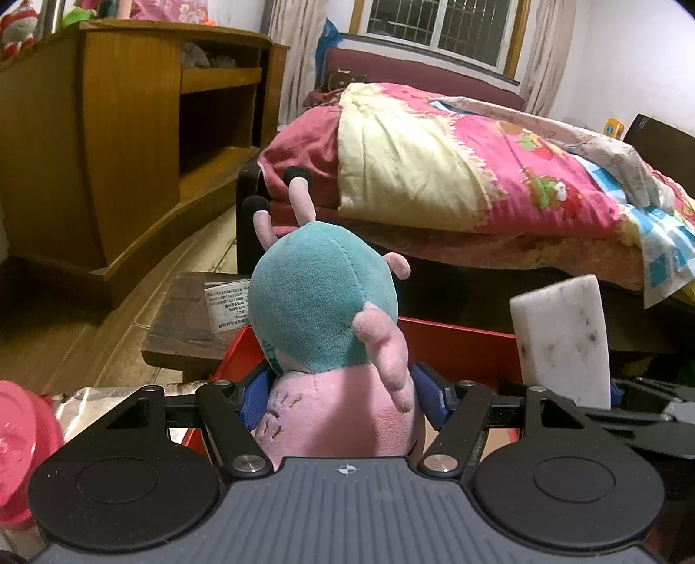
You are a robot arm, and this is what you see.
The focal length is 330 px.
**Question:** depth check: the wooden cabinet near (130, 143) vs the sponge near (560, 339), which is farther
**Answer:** the wooden cabinet

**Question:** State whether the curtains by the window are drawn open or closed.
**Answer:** Drawn open

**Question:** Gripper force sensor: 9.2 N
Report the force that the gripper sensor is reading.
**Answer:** The gripper force sensor reads 9.2 N.

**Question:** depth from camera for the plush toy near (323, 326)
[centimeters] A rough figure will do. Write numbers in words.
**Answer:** twelve centimetres

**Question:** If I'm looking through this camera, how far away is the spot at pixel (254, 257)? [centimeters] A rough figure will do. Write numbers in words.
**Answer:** forty-two centimetres

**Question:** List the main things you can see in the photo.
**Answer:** A pink and teal plush toy, a red box, a white block, a wooden stool, a wooden cabinet and a bed with colourful bedding are in view.

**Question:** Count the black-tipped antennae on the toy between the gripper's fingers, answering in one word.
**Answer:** Two

